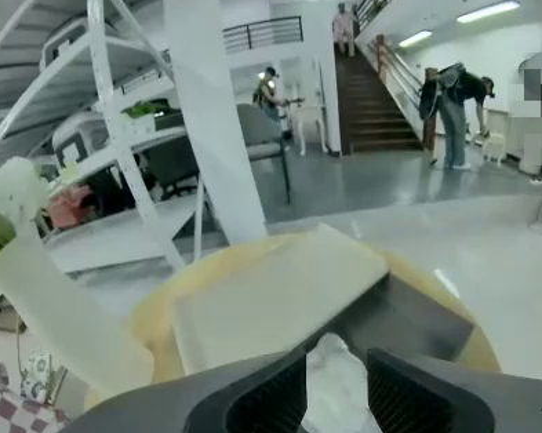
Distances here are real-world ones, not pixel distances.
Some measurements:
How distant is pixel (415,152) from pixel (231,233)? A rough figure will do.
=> Best guess: 278cm.
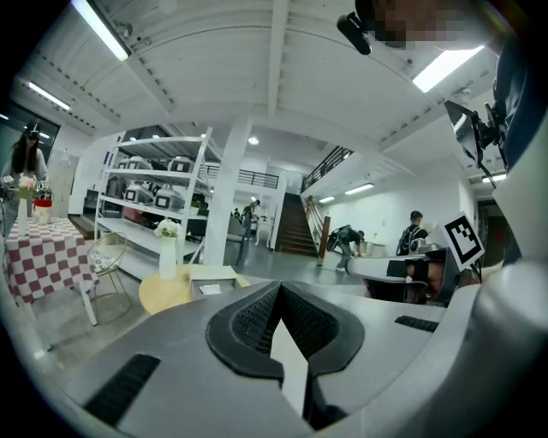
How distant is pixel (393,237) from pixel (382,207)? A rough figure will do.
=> Best guess: 89cm.
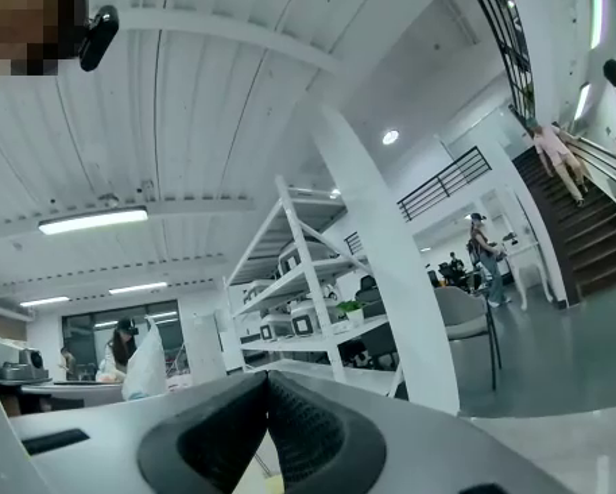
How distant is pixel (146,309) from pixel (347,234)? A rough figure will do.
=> Best guess: 666cm.
